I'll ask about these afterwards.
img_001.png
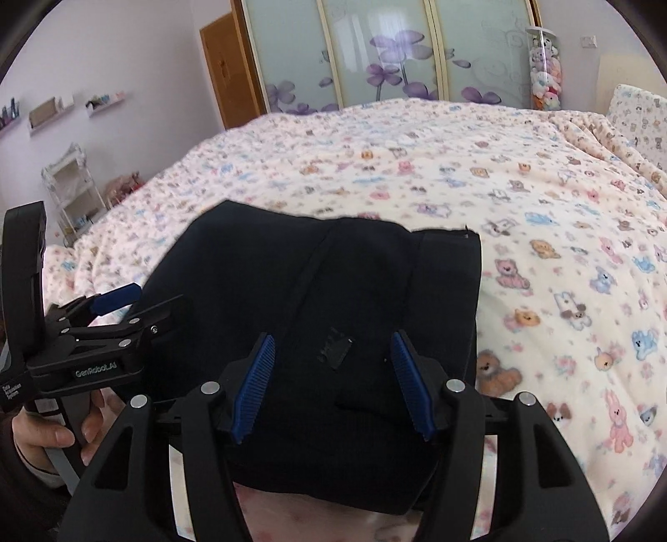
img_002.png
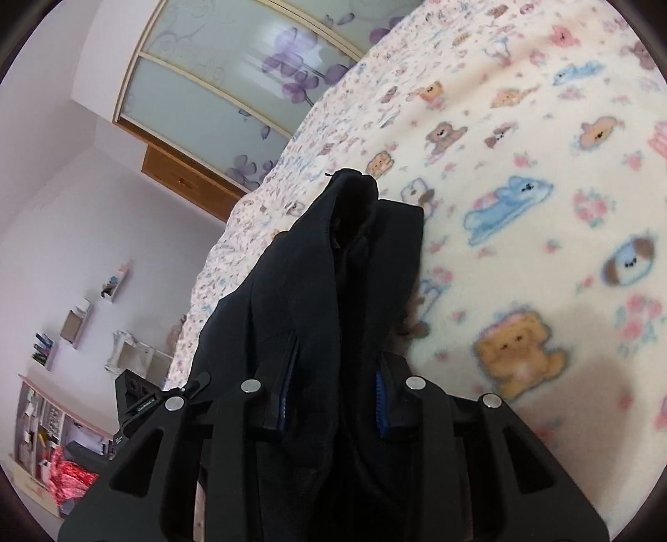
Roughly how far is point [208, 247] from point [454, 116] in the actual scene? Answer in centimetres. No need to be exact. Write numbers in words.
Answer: three hundred twenty-nine centimetres
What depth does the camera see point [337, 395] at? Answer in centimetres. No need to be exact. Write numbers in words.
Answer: ten centimetres
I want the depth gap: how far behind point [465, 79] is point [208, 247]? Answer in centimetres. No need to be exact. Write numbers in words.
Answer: two hundred eighty-three centimetres
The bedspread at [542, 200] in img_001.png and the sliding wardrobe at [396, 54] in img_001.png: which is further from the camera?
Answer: the sliding wardrobe
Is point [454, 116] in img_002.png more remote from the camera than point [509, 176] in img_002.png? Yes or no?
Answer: yes
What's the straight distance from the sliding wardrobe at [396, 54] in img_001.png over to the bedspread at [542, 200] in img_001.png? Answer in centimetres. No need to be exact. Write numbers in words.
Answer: one hundred ninety-four centimetres
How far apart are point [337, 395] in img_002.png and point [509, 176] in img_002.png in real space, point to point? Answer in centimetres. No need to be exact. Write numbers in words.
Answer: fourteen centimetres
